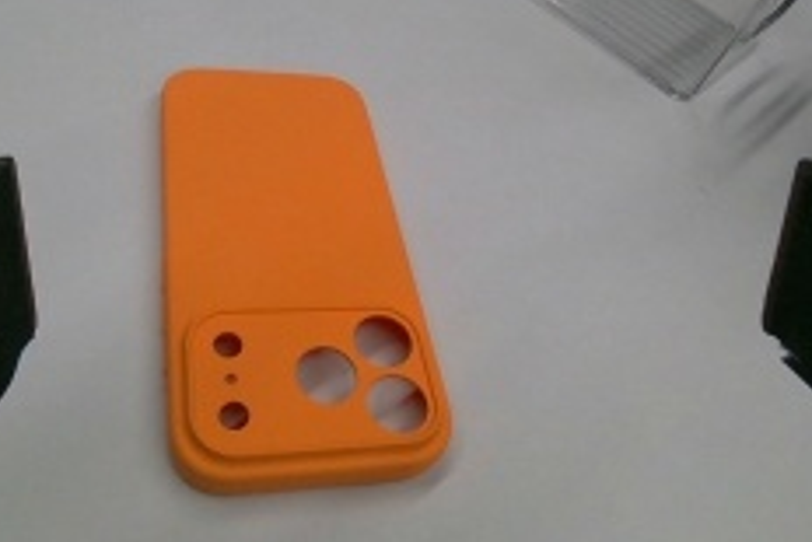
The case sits 22.5 cm from the camera.
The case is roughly 7.5 cm across.
